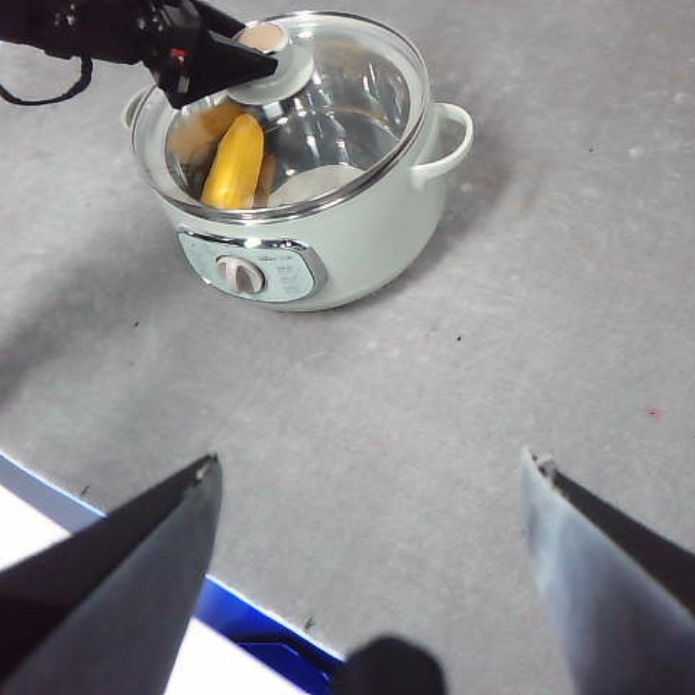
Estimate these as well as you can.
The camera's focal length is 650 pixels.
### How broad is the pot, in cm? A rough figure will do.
22 centimetres.

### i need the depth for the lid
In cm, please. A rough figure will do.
59 centimetres.

